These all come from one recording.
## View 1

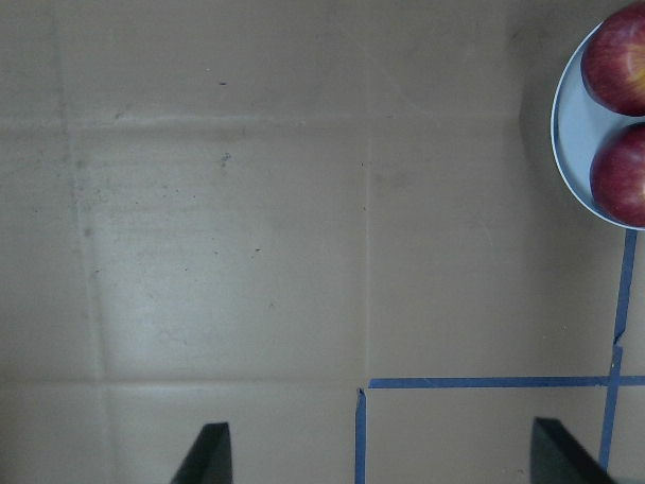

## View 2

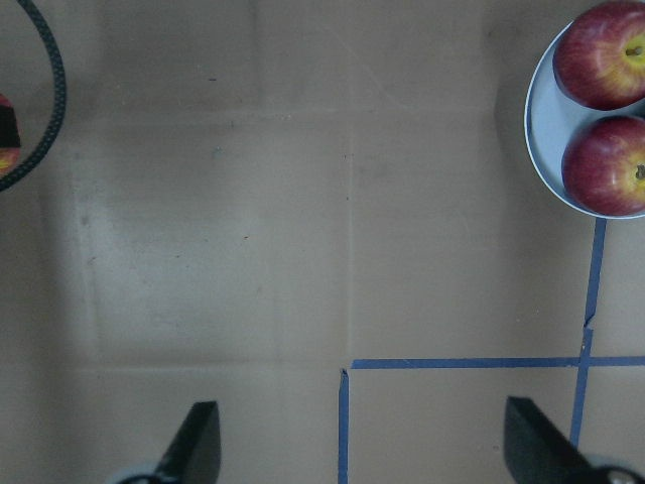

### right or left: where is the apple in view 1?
right

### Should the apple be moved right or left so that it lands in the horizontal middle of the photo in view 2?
left

